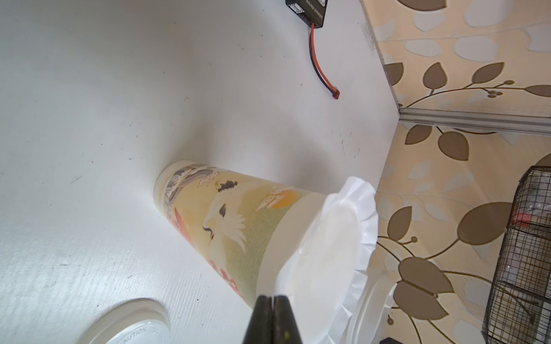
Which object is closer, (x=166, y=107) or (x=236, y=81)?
(x=166, y=107)

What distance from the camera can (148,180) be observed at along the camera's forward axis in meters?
0.222

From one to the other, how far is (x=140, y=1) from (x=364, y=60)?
1.443 feet

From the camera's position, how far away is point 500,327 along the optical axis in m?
0.538

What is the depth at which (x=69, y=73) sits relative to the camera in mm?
166

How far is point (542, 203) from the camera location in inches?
19.81

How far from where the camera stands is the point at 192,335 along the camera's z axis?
302 mm

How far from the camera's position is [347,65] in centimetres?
45.5

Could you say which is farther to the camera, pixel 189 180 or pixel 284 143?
pixel 284 143

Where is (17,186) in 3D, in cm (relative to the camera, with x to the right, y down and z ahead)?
(-17.1, 0.9, 15.8)

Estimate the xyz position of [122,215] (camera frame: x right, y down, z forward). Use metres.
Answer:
(-0.133, 0.035, 0.211)

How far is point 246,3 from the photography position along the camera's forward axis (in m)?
0.262

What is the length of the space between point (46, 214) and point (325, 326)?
0.207 metres

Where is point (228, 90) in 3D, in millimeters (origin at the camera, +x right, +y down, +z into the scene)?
(-52, -84, 266)

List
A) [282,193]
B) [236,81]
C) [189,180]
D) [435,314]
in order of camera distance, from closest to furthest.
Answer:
[282,193] < [189,180] < [236,81] < [435,314]

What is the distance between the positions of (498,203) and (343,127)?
1.626ft

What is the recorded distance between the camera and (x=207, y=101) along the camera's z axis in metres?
0.250

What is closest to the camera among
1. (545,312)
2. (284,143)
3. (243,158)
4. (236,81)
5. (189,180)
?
(189,180)

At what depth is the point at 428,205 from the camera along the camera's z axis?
2.388 feet

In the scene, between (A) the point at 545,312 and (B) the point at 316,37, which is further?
(A) the point at 545,312

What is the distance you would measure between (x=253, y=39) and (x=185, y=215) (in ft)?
0.663

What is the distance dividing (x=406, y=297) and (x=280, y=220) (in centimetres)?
74.7

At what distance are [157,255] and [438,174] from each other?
78.5 cm
